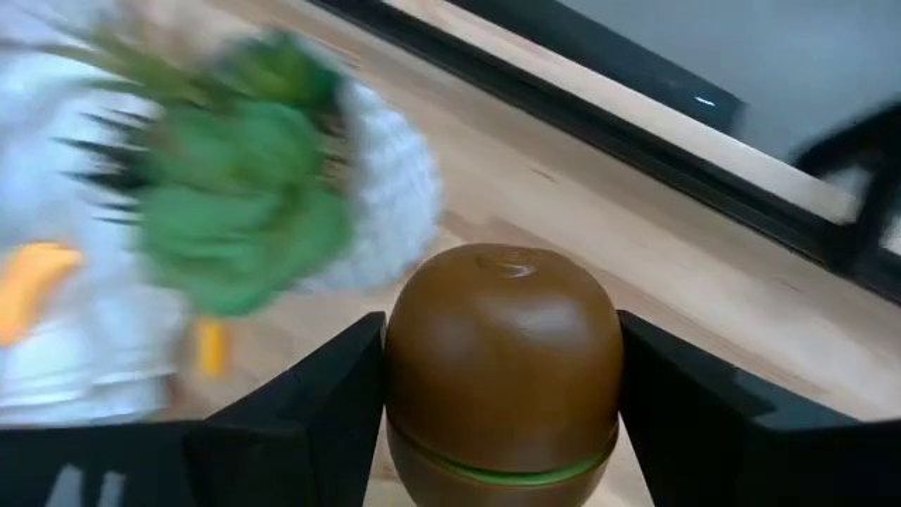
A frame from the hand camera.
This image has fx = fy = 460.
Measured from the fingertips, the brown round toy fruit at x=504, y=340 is 30 mm away.
